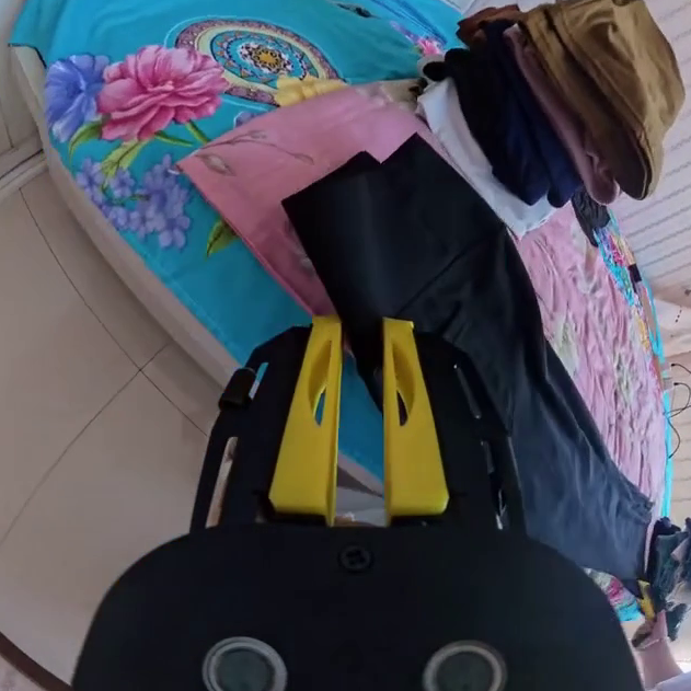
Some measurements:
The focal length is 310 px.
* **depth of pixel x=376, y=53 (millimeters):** 378
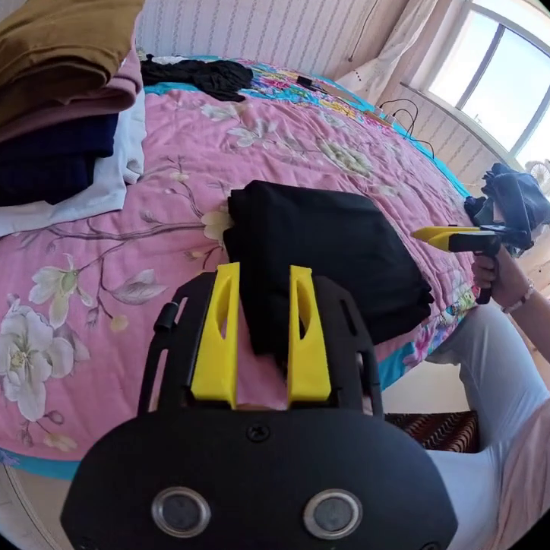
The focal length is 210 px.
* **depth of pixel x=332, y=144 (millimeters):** 550
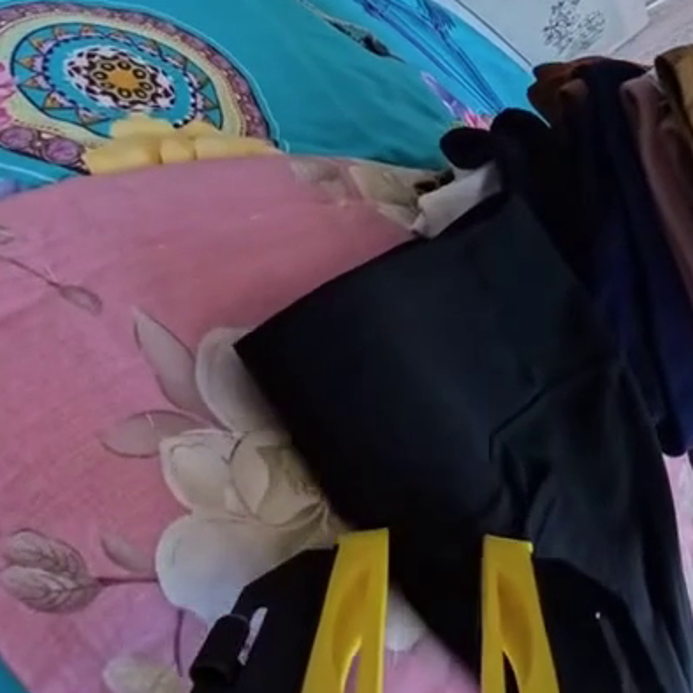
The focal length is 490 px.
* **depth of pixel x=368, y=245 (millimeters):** 292
